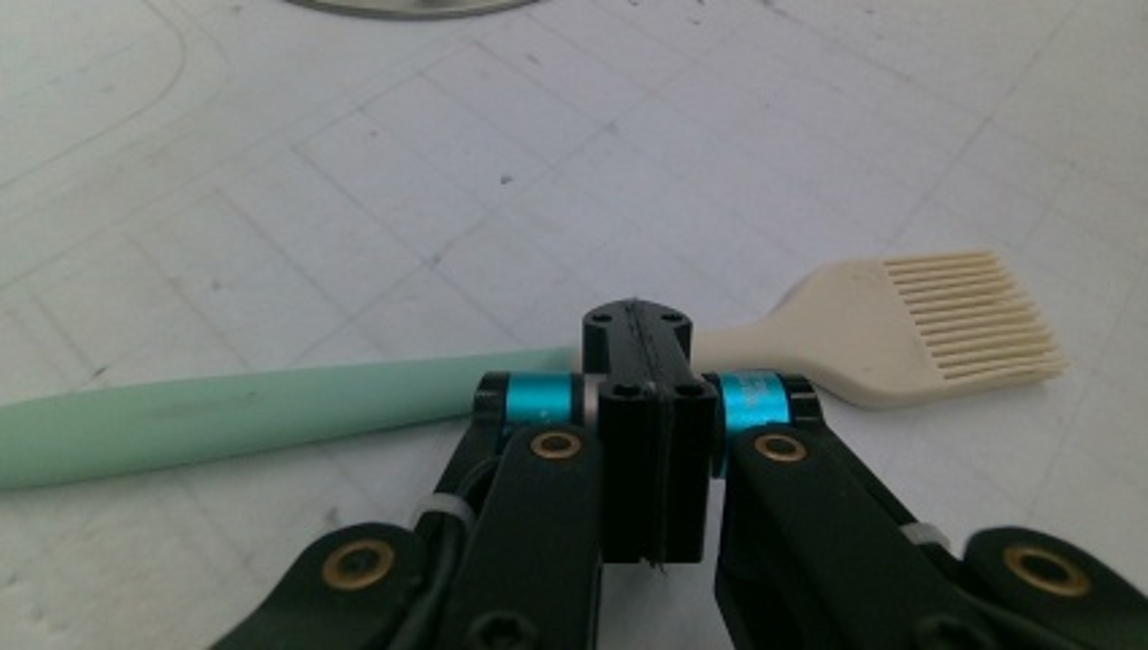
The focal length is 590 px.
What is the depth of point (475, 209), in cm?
13.5
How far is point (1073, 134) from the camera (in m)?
0.16
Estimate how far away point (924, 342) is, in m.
0.12
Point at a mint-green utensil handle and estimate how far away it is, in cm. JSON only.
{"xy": [93, 434], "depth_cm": 9.9}
